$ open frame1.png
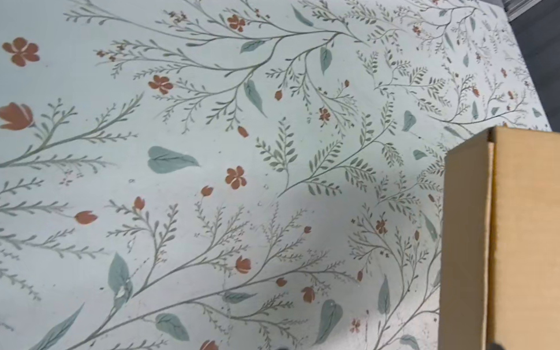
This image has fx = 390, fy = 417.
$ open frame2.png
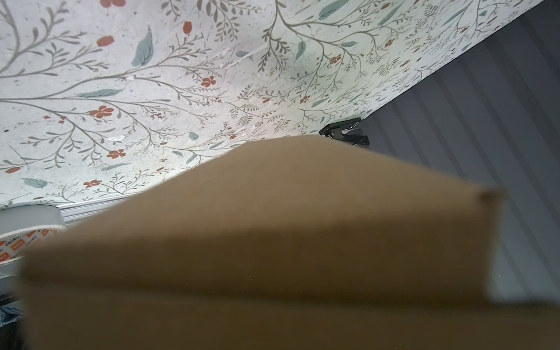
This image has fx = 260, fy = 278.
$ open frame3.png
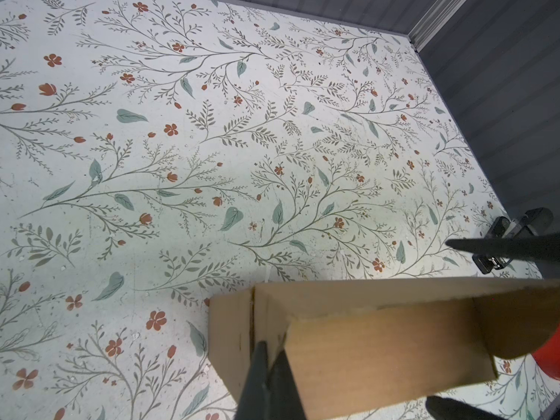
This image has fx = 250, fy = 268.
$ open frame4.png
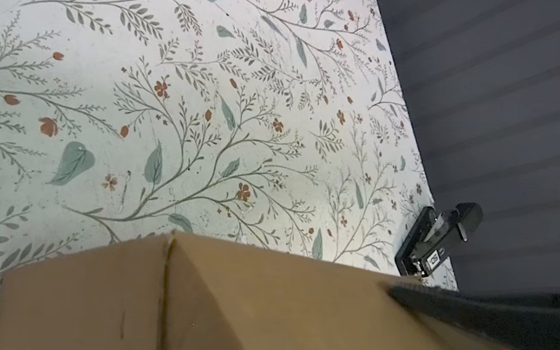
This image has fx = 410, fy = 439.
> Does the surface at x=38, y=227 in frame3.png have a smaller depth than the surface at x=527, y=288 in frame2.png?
Yes
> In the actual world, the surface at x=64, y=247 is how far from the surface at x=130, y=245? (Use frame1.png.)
Roughly 3.1 cm
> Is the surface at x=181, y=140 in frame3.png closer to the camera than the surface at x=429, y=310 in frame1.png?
Yes
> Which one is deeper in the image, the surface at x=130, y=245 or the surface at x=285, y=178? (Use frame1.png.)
The surface at x=285, y=178
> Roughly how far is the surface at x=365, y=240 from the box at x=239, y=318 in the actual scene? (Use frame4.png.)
Roughly 41.2 cm
